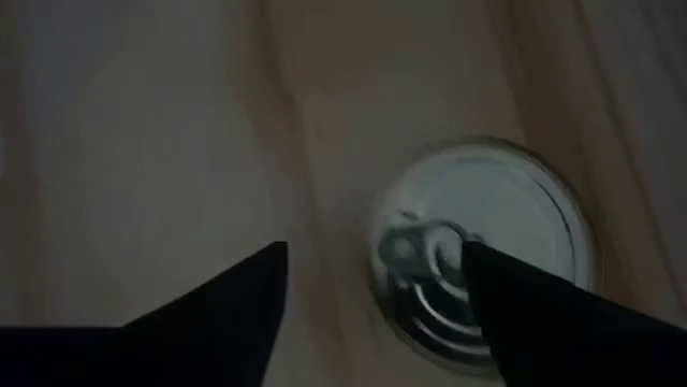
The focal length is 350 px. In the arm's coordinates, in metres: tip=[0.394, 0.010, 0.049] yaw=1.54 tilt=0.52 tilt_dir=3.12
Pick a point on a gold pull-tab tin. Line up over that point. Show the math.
Gold pull-tab tin: pixel (484, 204)
Spot straight below the gripper: (368, 254)
Error right in the image ≈ 0.056 m
Error up in the image ≈ 0.023 m
Image right, in the arm's axes = (cos(yaw), sin(yaw)) = (cos(1.54), sin(1.54)) = (0.031, 1.000)
Image up, in the arm's axes = (-sin(yaw), cos(yaw)) = (-1.000, 0.031)
Move = error right * image right + error up * image up = 0.056 * (0.031, 1.000) + 0.023 * (-1.000, 0.031) = (-0.021, 0.057) m
New position = tip + move = (0.394, 0.010) + (-0.021, 0.057) = (0.373, 0.067) m
Distance to move = sqrt((-0.021)^2 + 0.057^2) = 0.061 m
Lined up to begin with (within 0.02 m)? 0.061 >= 0.02, so no
